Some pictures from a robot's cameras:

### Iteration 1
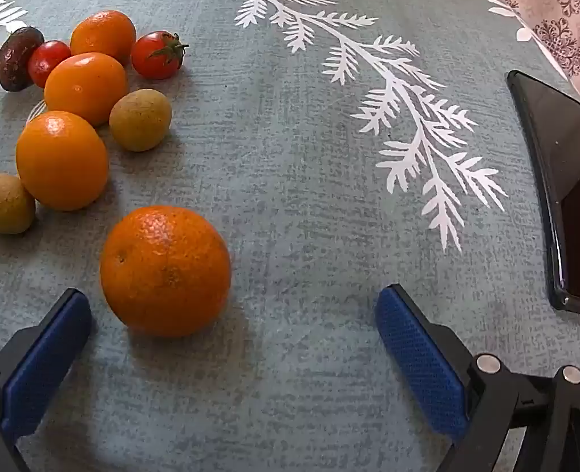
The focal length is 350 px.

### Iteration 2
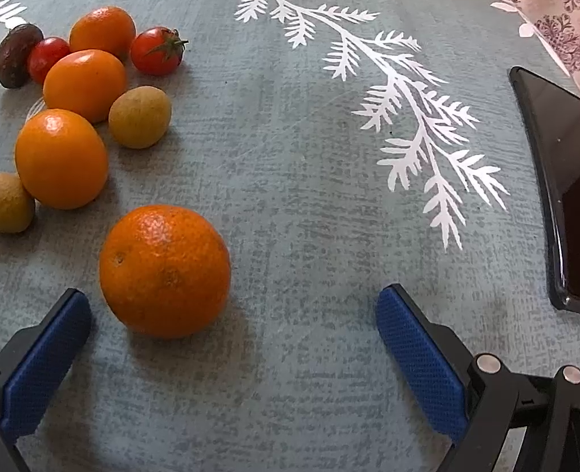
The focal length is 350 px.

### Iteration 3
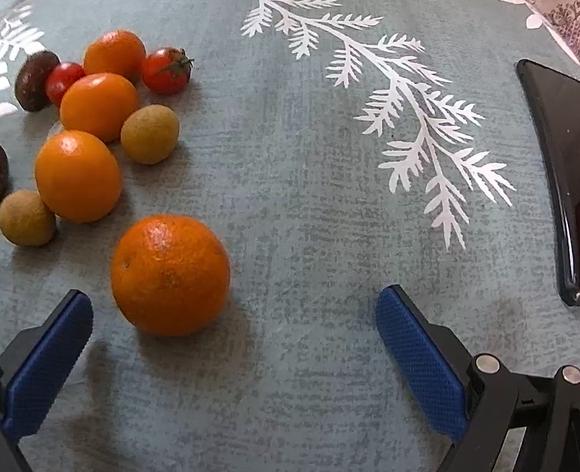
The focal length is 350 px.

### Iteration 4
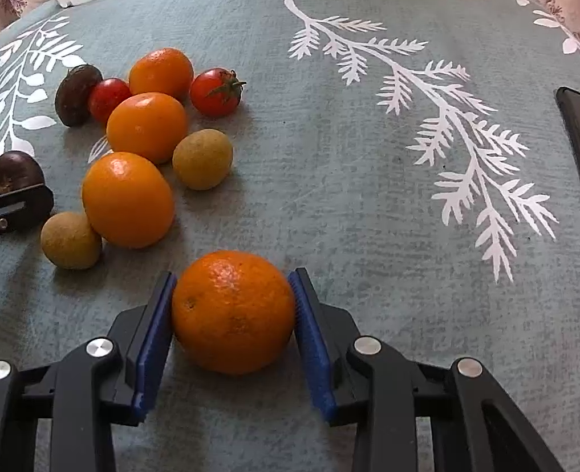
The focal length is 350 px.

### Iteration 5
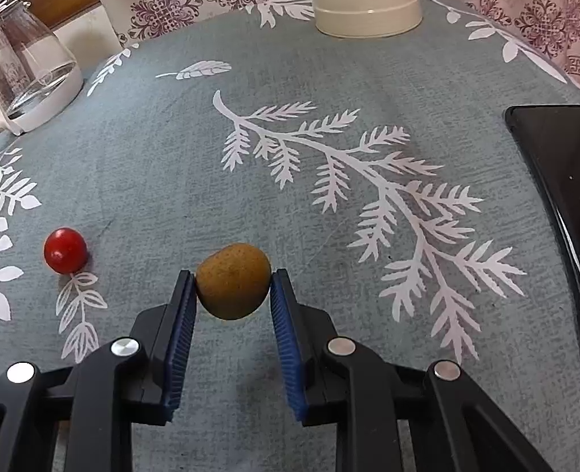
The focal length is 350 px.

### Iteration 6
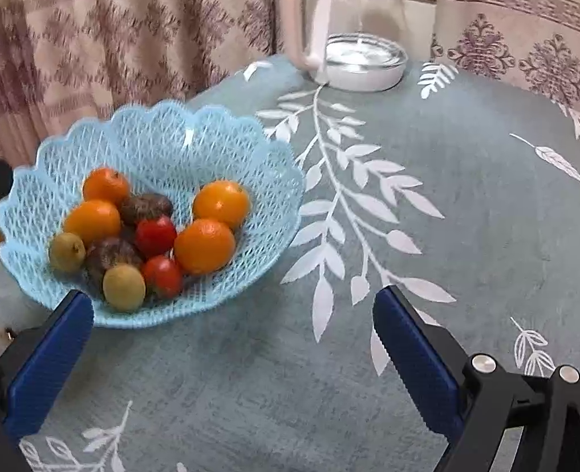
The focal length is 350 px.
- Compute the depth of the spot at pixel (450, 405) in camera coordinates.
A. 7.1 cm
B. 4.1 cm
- A
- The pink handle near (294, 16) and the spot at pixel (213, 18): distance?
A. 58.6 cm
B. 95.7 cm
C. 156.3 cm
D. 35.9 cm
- D
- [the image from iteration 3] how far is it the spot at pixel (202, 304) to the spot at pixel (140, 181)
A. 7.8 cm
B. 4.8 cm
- A
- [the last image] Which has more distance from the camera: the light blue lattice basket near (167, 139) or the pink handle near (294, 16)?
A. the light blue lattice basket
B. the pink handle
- B
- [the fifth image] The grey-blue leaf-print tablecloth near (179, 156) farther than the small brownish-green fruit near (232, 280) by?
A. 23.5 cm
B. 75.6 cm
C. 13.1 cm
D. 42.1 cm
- C
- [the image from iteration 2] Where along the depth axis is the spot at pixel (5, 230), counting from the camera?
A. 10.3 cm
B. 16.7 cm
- A
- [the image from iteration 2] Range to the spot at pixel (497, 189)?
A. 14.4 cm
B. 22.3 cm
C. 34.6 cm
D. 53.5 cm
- A
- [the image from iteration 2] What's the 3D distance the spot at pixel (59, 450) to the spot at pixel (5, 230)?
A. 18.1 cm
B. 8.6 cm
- B
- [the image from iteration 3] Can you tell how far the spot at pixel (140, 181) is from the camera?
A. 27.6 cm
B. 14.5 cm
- B
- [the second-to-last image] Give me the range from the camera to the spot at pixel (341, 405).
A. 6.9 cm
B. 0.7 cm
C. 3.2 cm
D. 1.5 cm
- A
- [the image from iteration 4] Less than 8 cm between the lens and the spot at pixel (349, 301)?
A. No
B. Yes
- A
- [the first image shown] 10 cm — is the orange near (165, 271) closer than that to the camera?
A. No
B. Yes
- B
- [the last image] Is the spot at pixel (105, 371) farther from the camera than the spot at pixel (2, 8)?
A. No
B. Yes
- A
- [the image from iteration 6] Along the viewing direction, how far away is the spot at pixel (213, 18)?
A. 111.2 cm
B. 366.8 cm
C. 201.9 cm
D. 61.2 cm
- D
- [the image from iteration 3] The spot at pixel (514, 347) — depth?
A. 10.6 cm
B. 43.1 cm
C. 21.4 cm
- A
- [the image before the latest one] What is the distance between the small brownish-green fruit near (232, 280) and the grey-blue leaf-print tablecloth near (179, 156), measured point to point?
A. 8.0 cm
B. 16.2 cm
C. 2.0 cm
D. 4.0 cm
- B
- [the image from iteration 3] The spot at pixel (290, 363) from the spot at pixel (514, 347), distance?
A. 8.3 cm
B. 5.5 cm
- A
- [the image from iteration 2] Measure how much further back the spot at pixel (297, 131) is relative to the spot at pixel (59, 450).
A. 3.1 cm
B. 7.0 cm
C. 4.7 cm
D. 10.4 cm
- B
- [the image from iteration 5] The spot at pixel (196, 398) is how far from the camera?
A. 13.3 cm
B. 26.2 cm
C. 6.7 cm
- A
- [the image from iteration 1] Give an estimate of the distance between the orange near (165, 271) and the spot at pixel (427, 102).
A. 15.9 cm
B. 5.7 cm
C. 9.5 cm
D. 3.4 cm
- A
